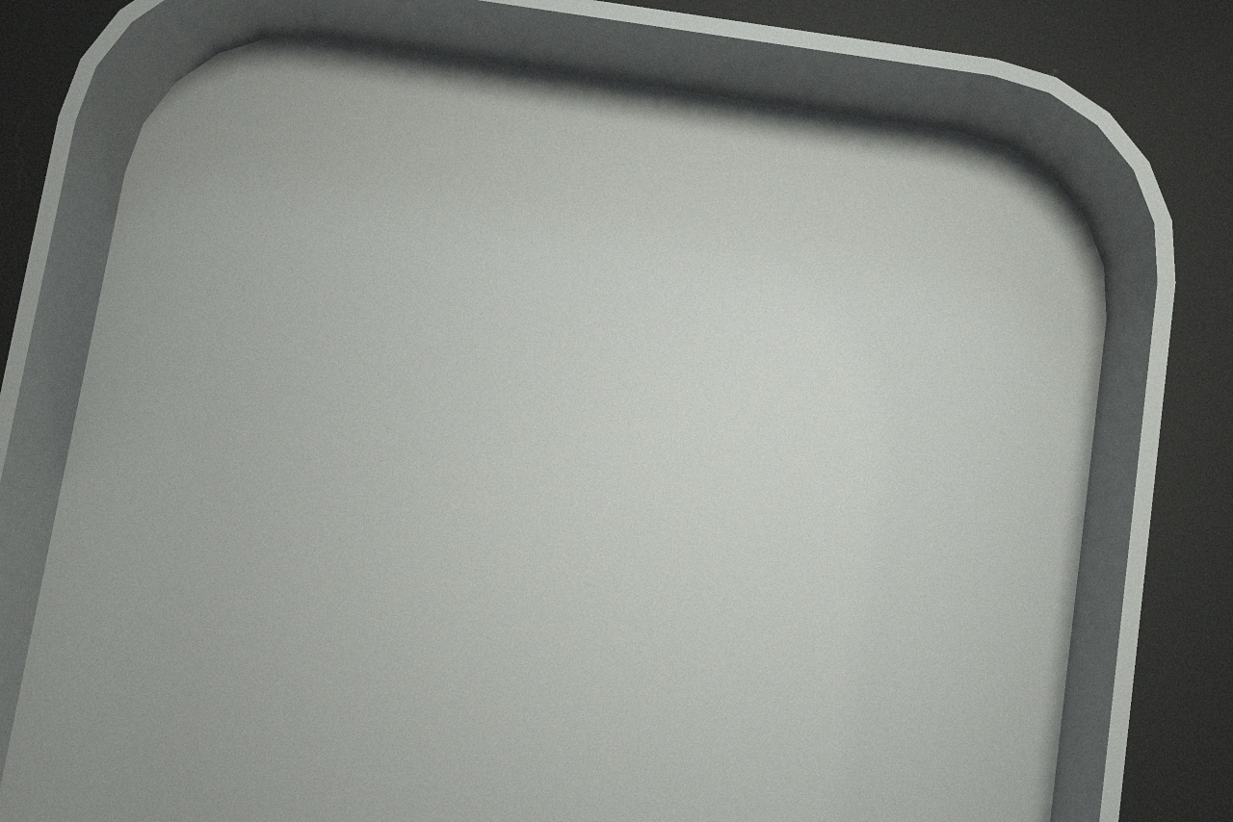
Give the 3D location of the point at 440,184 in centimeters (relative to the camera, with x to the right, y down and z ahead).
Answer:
(-3.4, -4.3, 33.4)

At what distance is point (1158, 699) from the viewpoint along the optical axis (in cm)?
32.3

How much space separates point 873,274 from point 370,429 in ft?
0.325

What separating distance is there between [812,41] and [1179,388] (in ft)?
0.320

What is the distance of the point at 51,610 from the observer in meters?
0.321

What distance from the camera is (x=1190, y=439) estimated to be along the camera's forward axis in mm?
330

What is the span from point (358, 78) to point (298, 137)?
1.6cm

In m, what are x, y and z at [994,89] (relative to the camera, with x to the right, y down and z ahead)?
(0.067, -0.057, 0.311)

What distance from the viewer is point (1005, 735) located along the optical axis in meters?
0.319

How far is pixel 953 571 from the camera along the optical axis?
323mm

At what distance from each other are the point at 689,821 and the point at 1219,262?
0.146m

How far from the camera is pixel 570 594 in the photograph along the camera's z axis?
0.322 m

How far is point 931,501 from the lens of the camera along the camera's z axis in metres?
0.325

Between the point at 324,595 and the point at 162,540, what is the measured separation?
3.2 cm

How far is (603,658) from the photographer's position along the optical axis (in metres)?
0.320

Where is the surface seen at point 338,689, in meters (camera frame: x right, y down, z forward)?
(-0.051, 0.051, 0.319)

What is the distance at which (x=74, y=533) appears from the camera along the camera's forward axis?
32.4cm
